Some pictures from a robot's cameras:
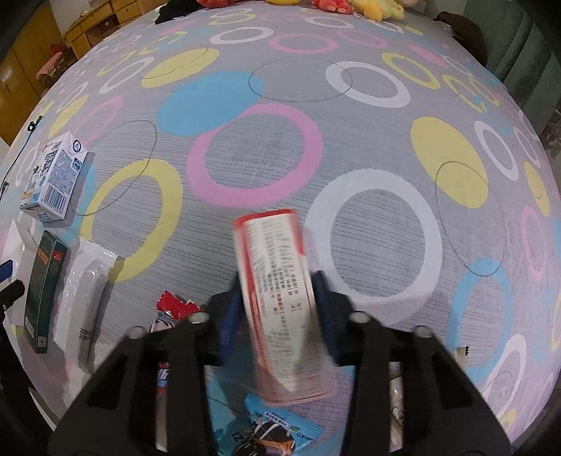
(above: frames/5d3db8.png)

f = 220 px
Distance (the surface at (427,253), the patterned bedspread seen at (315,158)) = 106 mm
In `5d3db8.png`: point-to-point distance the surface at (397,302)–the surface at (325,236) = 63 mm
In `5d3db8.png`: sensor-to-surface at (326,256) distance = 125 mm
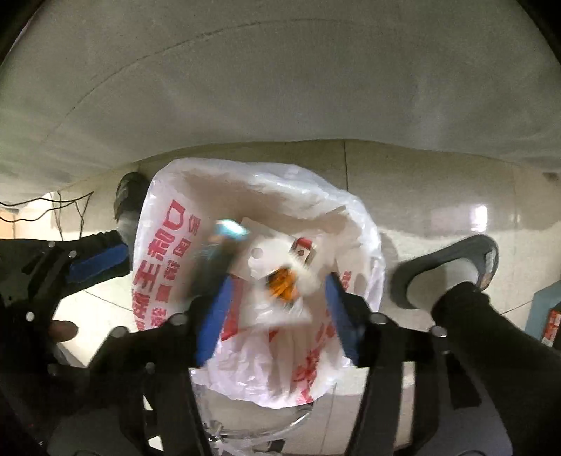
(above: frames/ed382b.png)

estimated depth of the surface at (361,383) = 362 mm
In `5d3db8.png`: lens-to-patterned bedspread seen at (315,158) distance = 150 mm
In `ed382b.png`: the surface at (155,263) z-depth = 213 mm
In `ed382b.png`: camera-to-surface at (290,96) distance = 119 mm
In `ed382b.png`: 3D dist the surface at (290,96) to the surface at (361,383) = 528 mm
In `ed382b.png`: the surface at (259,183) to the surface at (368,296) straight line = 126 mm
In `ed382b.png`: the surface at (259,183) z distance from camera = 166 mm
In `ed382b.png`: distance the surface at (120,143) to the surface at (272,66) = 170 mm
